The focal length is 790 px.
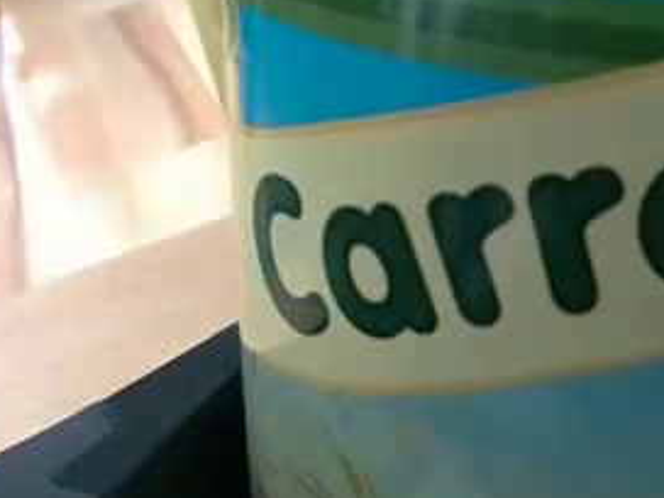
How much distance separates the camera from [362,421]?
65 mm

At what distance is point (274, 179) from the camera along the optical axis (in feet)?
0.210

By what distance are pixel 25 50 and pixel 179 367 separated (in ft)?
1.526

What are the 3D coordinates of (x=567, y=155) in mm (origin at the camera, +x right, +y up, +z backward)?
(15, 6, -50)

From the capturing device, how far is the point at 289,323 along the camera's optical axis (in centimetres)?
6.8

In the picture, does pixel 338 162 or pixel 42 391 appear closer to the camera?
pixel 338 162

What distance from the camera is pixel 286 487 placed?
0.247 ft

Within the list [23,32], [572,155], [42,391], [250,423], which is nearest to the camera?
[572,155]

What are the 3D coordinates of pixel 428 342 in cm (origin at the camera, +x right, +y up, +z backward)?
(0.7, -0.7, -5.9)

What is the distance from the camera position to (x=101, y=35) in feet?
1.652

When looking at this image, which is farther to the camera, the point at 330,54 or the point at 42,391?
the point at 42,391

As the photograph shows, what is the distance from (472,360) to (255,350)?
0.081ft

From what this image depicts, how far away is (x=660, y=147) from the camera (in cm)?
4.8

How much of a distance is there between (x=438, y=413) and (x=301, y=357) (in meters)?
0.013

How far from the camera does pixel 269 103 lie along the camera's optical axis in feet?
0.203

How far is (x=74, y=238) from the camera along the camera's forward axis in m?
0.334

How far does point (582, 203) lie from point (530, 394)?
1.5 centimetres

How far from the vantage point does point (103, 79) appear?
1.479 ft

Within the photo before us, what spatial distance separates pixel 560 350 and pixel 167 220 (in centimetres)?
28.7

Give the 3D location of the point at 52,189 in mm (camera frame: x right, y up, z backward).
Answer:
(-119, 27, -369)

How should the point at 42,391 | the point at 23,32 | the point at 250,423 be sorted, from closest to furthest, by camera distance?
the point at 250,423 < the point at 42,391 < the point at 23,32

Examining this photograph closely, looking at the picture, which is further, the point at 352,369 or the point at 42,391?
the point at 42,391
